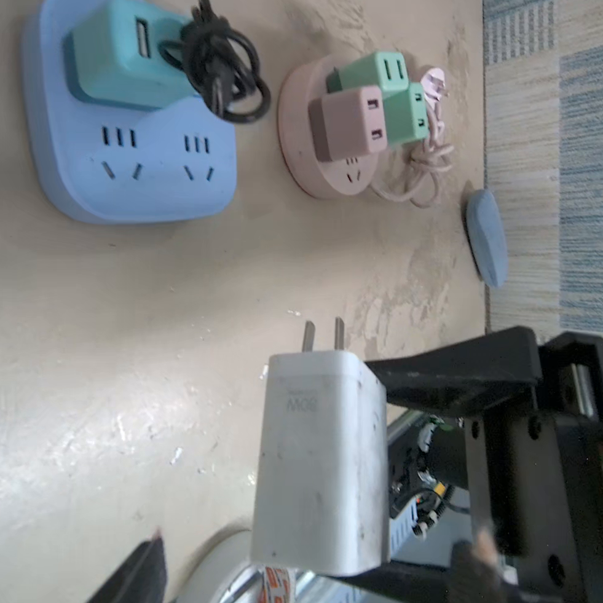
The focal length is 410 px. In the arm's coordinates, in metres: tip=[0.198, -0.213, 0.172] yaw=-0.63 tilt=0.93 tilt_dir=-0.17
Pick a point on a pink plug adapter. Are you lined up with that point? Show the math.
Pink plug adapter: at (344, 122)
Where the gripper would land if lowered straight down: (51, 363)
Gap right in the picture: about 0.193 m
Gap up in the picture: about 0.134 m
Picture right, in the arm's axes = (cos(yaw), sin(yaw)) = (cos(-0.63), sin(-0.63)) = (0.808, -0.589)
Picture up, in the arm's axes = (-sin(yaw), cos(yaw)) = (0.589, 0.808)
Move = gap right * picture right + gap up * picture up = 0.193 * (0.808, -0.589) + 0.134 * (0.589, 0.808) = (0.235, -0.005) m
Target = tip + move = (0.198, -0.213) + (0.235, -0.005) = (0.433, -0.218) m
Distance to move = sqrt(0.235^2 + (-0.005)^2) = 0.235 m
Lined up (within 0.02 m)? 0.235 >= 0.02, so no
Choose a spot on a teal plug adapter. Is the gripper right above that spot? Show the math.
Teal plug adapter: at (118, 56)
Where the gripper would land if lowered straight down: (51, 363)
Gap right in the picture: about 0.012 m
Gap up in the picture: about 0.121 m
Picture right, in the arm's axes = (cos(yaw), sin(yaw)) = (cos(-0.63), sin(-0.63)) = (0.808, -0.589)
Picture up, in the arm's axes = (-sin(yaw), cos(yaw)) = (0.589, 0.808)
Move = gap right * picture right + gap up * picture up = 0.012 * (0.808, -0.589) + 0.121 * (0.589, 0.808) = (0.081, 0.091) m
Target = tip + move = (0.198, -0.213) + (0.081, 0.091) = (0.279, -0.122) m
Distance to move = sqrt(0.081^2 + 0.091^2) = 0.122 m
Lined up (within 0.02 m)? 0.122 >= 0.02, so no
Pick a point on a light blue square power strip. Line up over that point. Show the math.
Light blue square power strip: at (125, 169)
Where the gripper would land if lowered straight down: (51, 363)
Gap right in the picture: about 0.029 m
Gap up in the picture: about 0.086 m
Picture right, in the arm's axes = (cos(yaw), sin(yaw)) = (cos(-0.63), sin(-0.63)) = (0.808, -0.589)
Picture up, in the arm's axes = (-sin(yaw), cos(yaw)) = (0.589, 0.808)
Move = gap right * picture right + gap up * picture up = 0.029 * (0.808, -0.589) + 0.086 * (0.589, 0.808) = (0.074, 0.052) m
Target = tip + move = (0.198, -0.213) + (0.074, 0.052) = (0.272, -0.161) m
Distance to move = sqrt(0.074^2 + 0.052^2) = 0.090 m
Lined up before the move (within 0.02 m)? 0.090 >= 0.02, so no
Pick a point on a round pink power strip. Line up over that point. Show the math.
Round pink power strip: at (303, 169)
Where the gripper would land if lowered straight down: (51, 363)
Gap right in the picture: about 0.176 m
Gap up in the picture: about 0.102 m
Picture right, in the arm's axes = (cos(yaw), sin(yaw)) = (cos(-0.63), sin(-0.63)) = (0.808, -0.589)
Picture up, in the arm's axes = (-sin(yaw), cos(yaw)) = (0.589, 0.808)
Move = gap right * picture right + gap up * picture up = 0.176 * (0.808, -0.589) + 0.102 * (0.589, 0.808) = (0.202, -0.021) m
Target = tip + move = (0.198, -0.213) + (0.202, -0.021) = (0.400, -0.234) m
Distance to move = sqrt(0.202^2 + (-0.021)^2) = 0.203 m
Lined up before the move (within 0.02 m)? 0.203 >= 0.02, so no
